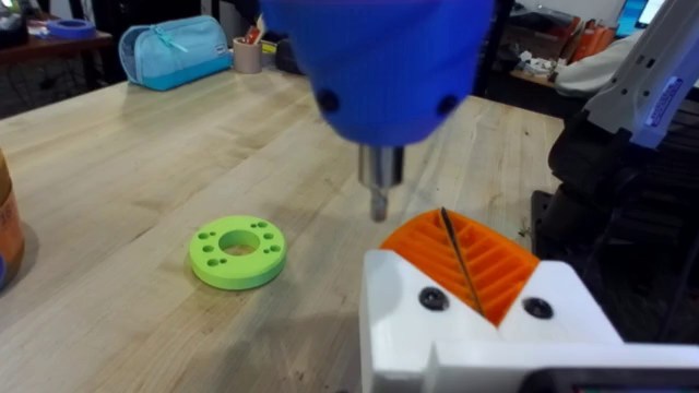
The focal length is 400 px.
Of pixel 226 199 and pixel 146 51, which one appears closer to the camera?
pixel 226 199

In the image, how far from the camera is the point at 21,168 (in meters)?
0.45

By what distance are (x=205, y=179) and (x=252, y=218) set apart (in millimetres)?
120

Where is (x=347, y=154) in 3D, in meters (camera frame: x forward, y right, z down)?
(0.596, 0.002, -0.069)

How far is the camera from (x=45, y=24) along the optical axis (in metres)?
1.00

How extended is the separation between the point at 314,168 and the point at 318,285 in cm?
21.5

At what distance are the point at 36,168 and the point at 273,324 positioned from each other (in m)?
0.35

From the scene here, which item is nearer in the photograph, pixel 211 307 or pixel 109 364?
pixel 109 364

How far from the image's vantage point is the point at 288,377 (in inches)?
11.58

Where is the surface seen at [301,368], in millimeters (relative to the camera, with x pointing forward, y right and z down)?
(301, -34, 127)

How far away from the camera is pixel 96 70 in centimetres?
150.4

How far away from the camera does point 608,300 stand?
0.41 metres

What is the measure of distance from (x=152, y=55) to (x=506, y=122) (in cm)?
67.0

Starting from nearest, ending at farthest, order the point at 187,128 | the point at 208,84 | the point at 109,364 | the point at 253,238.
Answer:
the point at 109,364 < the point at 253,238 < the point at 187,128 < the point at 208,84

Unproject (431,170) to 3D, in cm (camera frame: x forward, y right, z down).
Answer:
(59.4, 12.8, -4.4)

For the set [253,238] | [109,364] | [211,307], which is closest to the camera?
[109,364]

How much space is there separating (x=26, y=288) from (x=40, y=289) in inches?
0.40

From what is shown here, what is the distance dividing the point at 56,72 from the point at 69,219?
6.221 feet

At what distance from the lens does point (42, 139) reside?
0.51m

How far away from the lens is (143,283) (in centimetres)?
34.5

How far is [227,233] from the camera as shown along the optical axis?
386mm

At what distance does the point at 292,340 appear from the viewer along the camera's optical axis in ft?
1.05

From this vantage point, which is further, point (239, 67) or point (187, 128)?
point (239, 67)
